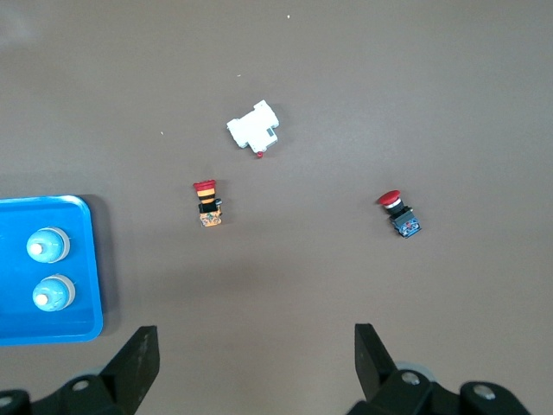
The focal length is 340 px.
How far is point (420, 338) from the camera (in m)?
0.61
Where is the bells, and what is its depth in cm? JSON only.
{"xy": [47, 246], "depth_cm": 57.1}
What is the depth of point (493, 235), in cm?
58.4
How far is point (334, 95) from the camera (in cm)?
56.9
